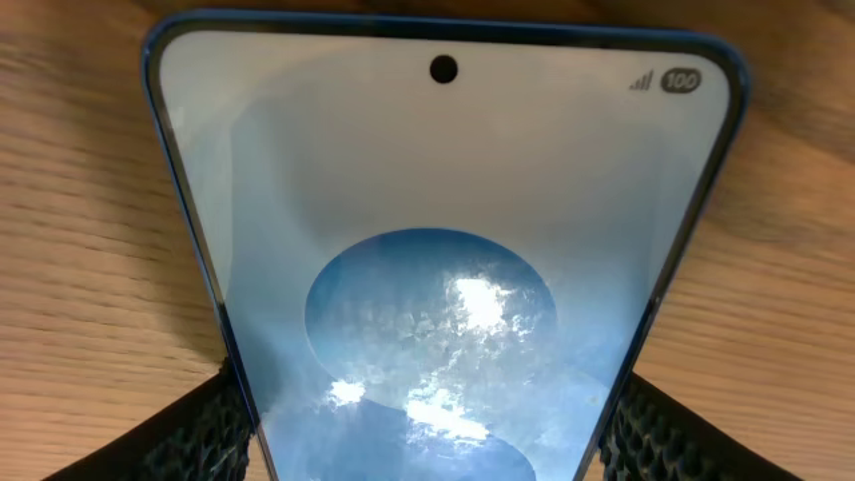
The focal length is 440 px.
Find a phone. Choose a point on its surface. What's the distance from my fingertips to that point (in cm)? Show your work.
Where the fingertips would meet: at (426, 394), depth ≈ 9.5 cm
Phone: at (444, 173), depth ≈ 6.0 cm
Forward = object depth - fingertip depth = 6.0 - 9.5 = -3.5 cm
Right of the fingertips ≈ 0.3 cm
Down from the fingertips ≈ -4.3 cm
Straight-line distance = √(forward² + right² + down²) = √((-3.5)² + 0.3² + (-4.3)²) = 5.6 cm
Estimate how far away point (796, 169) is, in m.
0.077
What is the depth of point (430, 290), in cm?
7.0
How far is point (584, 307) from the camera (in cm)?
7.2
